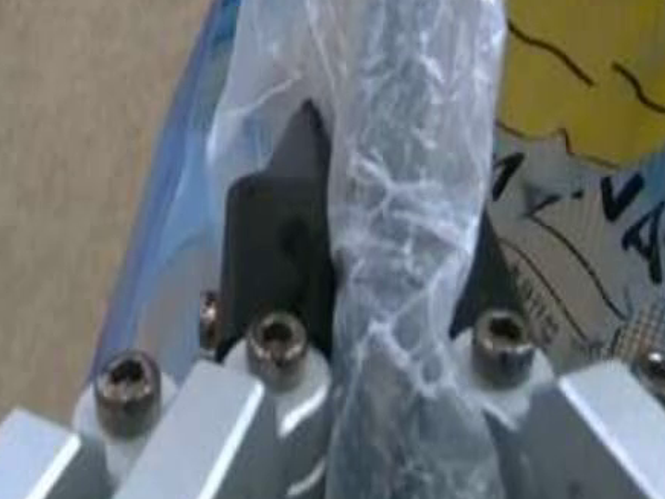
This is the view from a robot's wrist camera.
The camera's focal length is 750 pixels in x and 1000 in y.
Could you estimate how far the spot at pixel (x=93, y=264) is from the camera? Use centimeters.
The depth is 47.0cm.

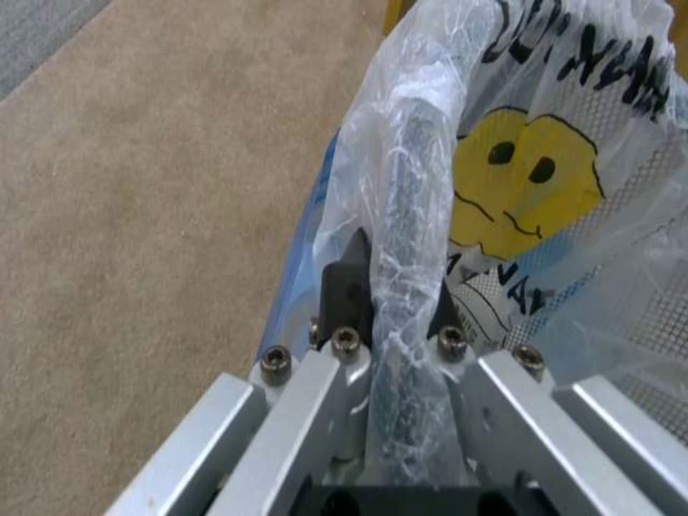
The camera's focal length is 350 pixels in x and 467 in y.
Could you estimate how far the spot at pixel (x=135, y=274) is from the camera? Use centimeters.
The depth is 46.4cm.

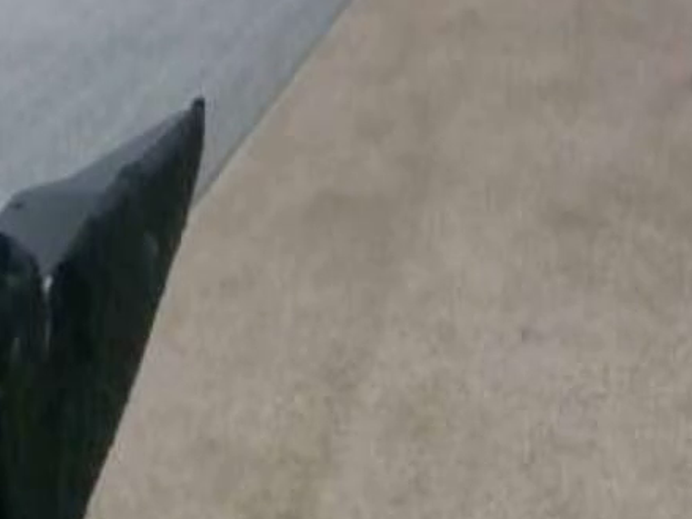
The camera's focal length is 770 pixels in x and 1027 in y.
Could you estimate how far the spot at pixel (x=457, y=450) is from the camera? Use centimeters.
The depth is 68.1cm.

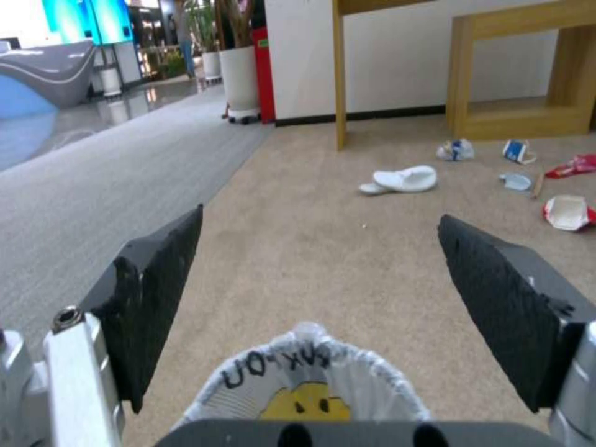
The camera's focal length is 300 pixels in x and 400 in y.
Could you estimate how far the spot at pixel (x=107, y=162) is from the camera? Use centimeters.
The depth is 218.0cm.

